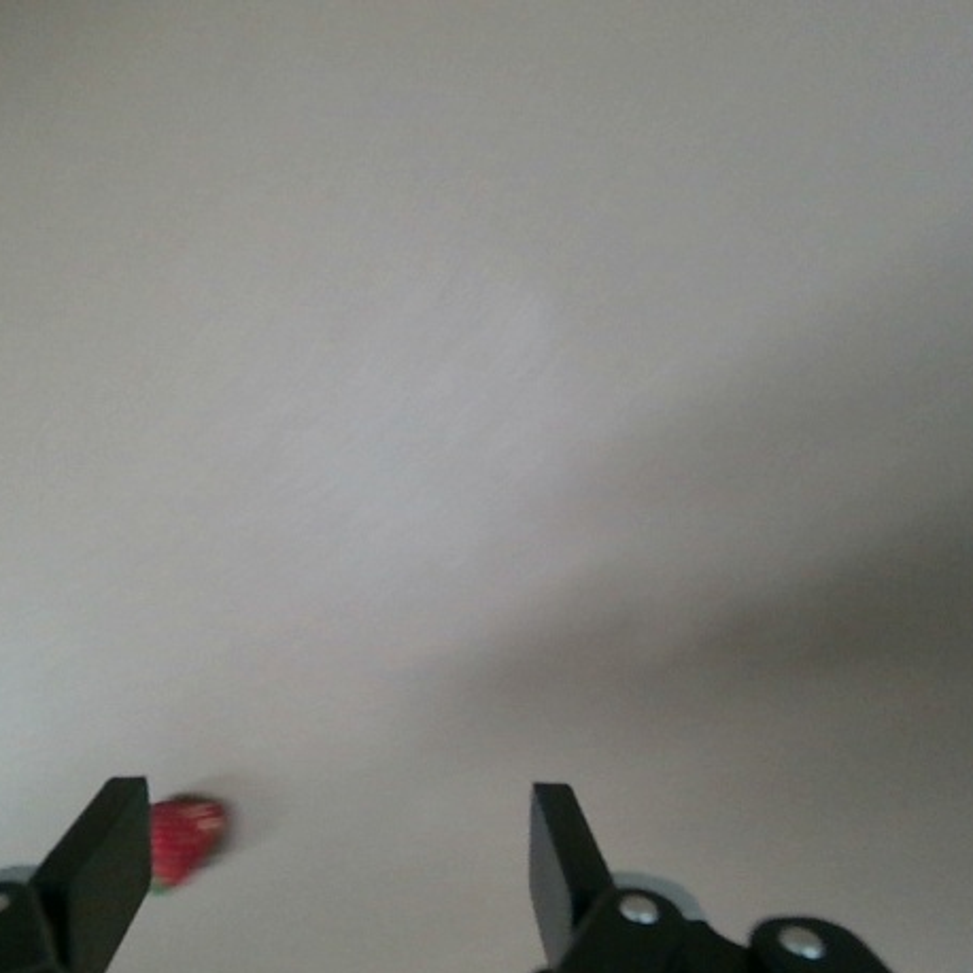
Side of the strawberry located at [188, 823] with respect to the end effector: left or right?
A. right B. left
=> B
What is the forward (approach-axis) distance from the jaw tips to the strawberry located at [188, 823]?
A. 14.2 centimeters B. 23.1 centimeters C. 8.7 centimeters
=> A
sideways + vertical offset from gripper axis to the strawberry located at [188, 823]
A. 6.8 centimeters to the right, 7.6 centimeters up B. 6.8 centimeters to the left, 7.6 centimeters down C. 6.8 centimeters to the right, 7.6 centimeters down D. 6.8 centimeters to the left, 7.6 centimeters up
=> B
